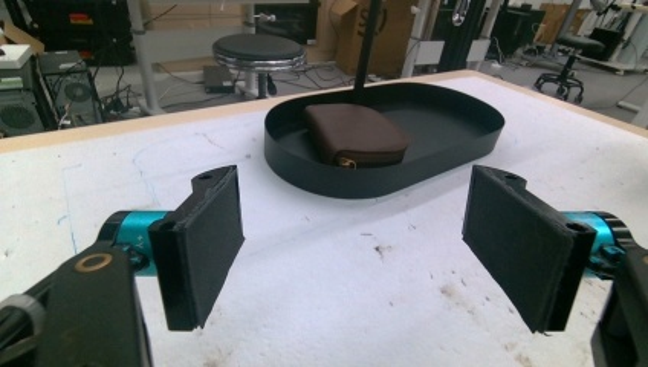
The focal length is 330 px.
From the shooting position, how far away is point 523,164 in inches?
14.15

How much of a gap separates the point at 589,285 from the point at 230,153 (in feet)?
0.99

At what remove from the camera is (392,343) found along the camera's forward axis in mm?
178

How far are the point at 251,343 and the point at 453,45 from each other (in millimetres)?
1553

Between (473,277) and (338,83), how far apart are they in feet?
7.91

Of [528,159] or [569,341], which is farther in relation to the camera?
[528,159]

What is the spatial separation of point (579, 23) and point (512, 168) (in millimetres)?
4275

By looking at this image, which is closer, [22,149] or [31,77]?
[22,149]

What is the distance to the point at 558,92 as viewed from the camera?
9.562ft

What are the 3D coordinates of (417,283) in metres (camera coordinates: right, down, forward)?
(0.060, 0.064, 0.212)

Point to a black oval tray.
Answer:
(459, 144)

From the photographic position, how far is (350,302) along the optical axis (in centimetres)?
19.6

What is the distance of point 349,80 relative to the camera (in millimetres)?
2575

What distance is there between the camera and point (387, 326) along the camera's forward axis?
0.18m

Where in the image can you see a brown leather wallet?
(359, 133)

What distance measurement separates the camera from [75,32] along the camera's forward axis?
2082 mm

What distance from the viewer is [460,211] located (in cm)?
27.8

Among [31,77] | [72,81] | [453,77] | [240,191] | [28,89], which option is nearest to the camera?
[240,191]

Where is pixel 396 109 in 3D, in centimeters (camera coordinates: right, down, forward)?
(9.8, -10.0, 44.8)
